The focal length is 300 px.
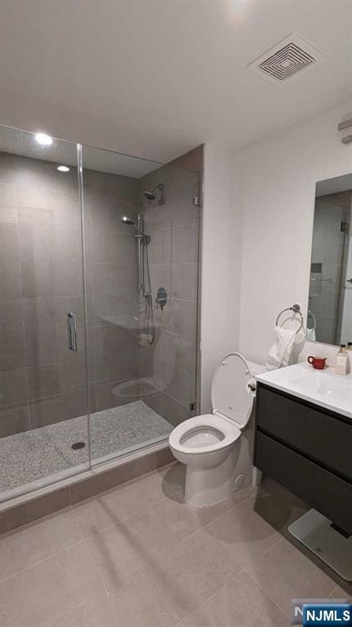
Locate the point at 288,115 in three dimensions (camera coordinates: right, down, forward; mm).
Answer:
(695, -1221, 1865)

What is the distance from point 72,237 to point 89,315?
0.70 metres

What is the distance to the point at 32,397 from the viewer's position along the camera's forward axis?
2691 mm

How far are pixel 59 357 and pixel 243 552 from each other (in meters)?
2.02

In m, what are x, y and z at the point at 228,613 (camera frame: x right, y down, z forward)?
(0.23, 1.32, 1.33)

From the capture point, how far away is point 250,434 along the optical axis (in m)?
2.03

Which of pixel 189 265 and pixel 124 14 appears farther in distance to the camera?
pixel 189 265

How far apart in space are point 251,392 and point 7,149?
250 centimetres

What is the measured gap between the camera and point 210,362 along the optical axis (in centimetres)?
250

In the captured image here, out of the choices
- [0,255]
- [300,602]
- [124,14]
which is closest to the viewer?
[124,14]

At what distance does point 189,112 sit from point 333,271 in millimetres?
1295

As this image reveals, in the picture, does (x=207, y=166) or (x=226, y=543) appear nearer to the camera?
(x=226, y=543)

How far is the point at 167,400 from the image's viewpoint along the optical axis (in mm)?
2809

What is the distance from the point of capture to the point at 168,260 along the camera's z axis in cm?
266

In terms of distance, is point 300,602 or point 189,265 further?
point 189,265

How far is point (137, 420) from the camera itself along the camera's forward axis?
9.14 ft

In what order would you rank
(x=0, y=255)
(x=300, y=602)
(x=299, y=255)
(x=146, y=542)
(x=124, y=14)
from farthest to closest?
(x=0, y=255) → (x=299, y=255) → (x=146, y=542) → (x=300, y=602) → (x=124, y=14)

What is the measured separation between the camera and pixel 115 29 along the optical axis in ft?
4.00

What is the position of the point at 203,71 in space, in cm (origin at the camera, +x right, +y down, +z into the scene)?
(13, -117, 146)

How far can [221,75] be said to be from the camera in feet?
4.90

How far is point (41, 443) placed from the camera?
2514 mm

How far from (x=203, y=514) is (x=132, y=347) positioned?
154cm

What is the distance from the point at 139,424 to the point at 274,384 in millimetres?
1552
